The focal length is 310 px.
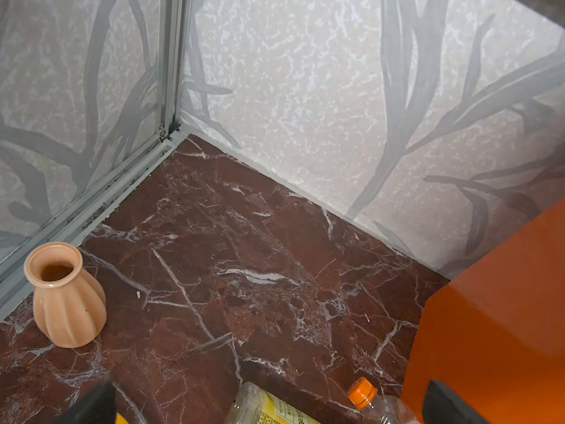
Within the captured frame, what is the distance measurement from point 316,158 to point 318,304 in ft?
0.786

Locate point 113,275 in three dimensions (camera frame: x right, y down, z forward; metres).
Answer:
(-0.210, 0.074, 0.372)

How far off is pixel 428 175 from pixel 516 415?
1.067 feet

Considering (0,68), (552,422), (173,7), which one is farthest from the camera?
(173,7)

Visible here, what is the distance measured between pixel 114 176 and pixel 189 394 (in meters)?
0.352

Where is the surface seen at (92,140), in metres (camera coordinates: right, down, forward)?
(-0.281, -0.097, 0.449)

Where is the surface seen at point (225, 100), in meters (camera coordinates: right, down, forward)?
(-0.102, -0.182, 0.549)

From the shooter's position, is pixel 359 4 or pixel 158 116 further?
pixel 158 116

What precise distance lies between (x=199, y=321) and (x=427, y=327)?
13.03 inches

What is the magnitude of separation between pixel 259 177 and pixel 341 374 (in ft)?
1.067

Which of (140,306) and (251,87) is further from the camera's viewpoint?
(251,87)

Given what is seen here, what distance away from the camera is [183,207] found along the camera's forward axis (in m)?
0.467

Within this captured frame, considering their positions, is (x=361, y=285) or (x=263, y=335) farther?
(x=361, y=285)

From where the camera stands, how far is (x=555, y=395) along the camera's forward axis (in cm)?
24.3

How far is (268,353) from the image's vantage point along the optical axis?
1.262 feet

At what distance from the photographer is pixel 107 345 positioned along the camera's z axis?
1.071ft

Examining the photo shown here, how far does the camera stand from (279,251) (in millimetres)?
484

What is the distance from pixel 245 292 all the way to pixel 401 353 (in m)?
0.243

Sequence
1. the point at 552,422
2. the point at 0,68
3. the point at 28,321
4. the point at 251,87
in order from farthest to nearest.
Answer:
the point at 251,87
the point at 28,321
the point at 0,68
the point at 552,422

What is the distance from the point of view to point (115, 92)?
449mm

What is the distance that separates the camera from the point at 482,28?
1.251ft

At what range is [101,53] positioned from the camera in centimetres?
39.2

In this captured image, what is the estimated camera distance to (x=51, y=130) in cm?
37.1
